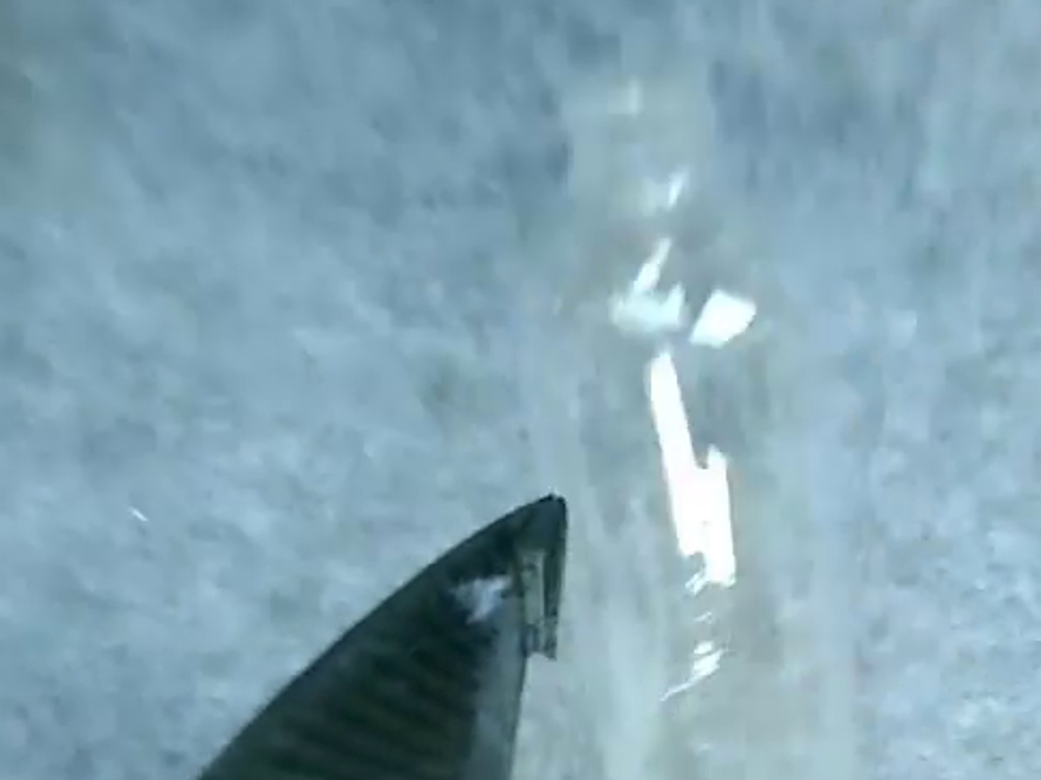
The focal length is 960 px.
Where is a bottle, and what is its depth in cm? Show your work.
Position in the image: (707, 590)
Edge pixels: (561, 492), (809, 452)
Apparent size = √((809 − 561)² + (492 − 452)²) = 251 px
Real size ≈ 4.2 cm
Depth = focal length × real size / apparent size = 960 × 4.2 / 251 = 16.1 cm
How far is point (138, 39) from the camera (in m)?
0.132
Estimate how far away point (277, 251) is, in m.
0.145
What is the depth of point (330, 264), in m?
0.146
